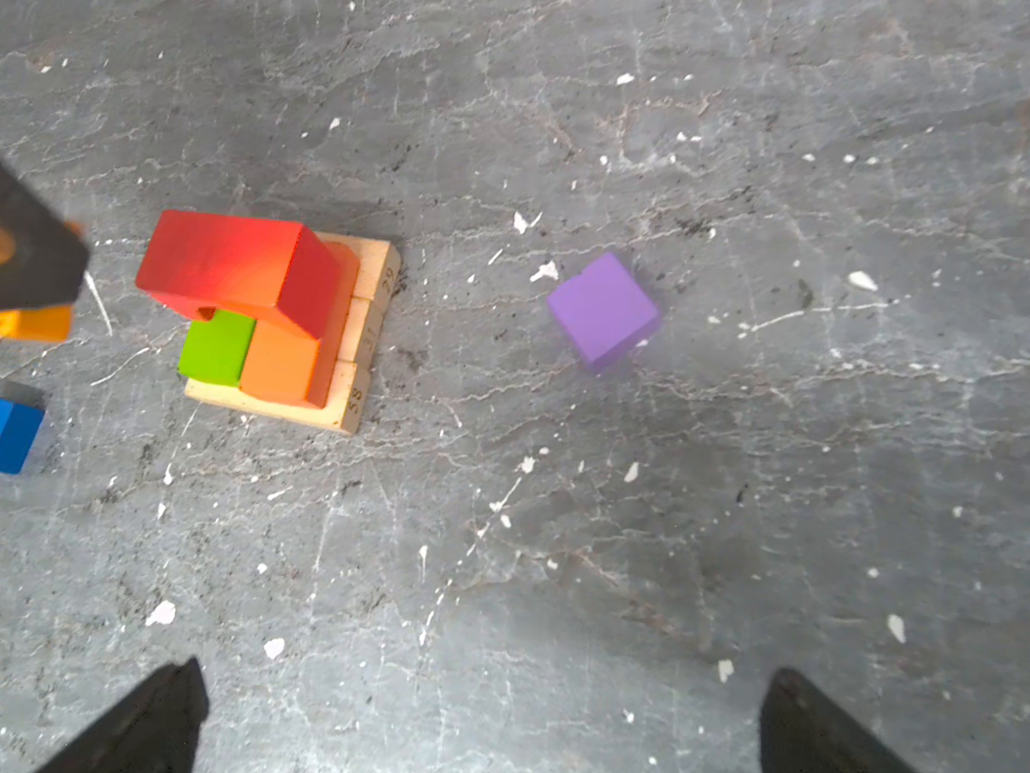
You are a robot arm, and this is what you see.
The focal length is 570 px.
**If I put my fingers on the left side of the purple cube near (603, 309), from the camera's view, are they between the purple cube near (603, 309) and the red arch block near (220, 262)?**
Yes.

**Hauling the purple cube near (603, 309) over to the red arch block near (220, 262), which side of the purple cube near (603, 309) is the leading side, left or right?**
Left.

